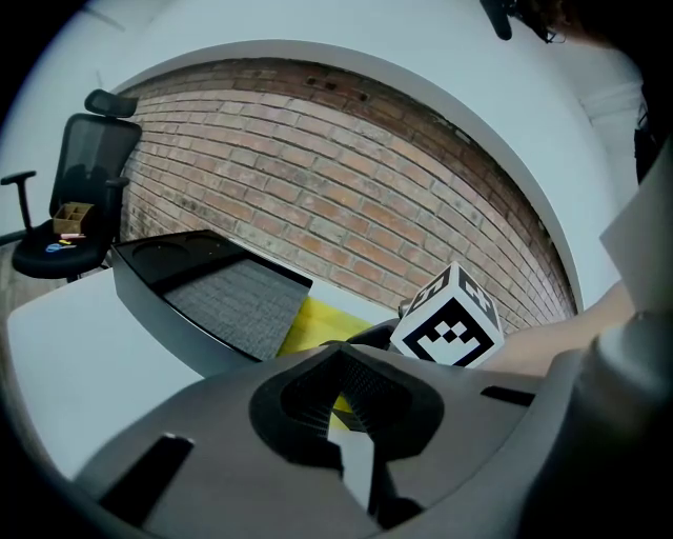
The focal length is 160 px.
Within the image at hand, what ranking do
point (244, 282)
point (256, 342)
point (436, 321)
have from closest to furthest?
point (436, 321), point (256, 342), point (244, 282)

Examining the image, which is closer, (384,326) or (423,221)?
(384,326)

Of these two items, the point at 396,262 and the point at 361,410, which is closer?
the point at 361,410

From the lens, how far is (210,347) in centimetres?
10.9

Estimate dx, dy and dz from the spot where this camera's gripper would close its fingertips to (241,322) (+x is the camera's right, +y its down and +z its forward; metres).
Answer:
(-0.112, 0.005, 0.041)

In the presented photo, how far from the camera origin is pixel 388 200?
0.459 meters

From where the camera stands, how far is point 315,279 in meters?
0.521

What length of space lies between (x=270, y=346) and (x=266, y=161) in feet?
1.774

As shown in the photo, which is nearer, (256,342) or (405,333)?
(405,333)

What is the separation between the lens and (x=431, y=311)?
0.099 meters

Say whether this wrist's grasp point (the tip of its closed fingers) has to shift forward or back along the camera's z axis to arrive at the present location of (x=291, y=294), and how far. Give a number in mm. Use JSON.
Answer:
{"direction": "forward", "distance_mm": 143}

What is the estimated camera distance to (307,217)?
1.571ft

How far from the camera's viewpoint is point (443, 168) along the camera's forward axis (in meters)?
0.420

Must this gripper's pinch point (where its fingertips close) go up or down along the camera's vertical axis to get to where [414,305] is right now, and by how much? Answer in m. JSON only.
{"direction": "up", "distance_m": 0.019}

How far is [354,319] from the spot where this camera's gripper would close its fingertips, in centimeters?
21.2

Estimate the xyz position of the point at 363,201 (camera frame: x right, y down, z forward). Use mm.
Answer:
(78, -207, 462)

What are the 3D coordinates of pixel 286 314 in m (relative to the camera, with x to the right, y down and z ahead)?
(-0.069, 0.061, 0.202)

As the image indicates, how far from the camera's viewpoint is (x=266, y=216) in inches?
18.89

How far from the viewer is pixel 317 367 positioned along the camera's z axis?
74 mm

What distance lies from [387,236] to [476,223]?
35.7 cm

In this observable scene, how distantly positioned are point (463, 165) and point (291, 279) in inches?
25.86

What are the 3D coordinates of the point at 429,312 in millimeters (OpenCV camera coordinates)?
(64, 30, 100)

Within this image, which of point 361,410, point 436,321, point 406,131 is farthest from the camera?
point 406,131

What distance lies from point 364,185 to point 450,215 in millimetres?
311

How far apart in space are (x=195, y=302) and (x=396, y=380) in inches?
7.76

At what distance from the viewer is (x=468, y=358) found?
0.082 metres

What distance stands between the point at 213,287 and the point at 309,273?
0.361 metres
